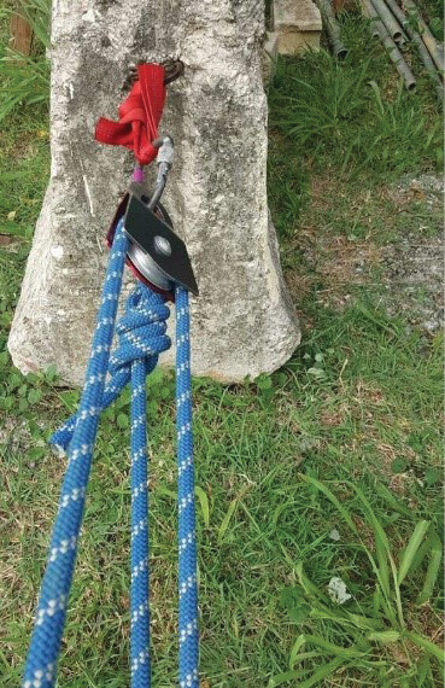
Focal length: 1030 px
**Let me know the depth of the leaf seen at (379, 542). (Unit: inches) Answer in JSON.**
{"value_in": 51.6}

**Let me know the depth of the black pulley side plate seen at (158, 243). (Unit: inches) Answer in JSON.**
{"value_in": 41.4}

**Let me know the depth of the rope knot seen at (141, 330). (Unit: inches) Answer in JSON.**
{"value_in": 42.4}

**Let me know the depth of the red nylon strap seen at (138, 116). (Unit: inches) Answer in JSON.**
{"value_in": 46.9}

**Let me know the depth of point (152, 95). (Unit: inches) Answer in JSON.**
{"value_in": 47.2}

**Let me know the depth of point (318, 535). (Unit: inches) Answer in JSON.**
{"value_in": 54.5}

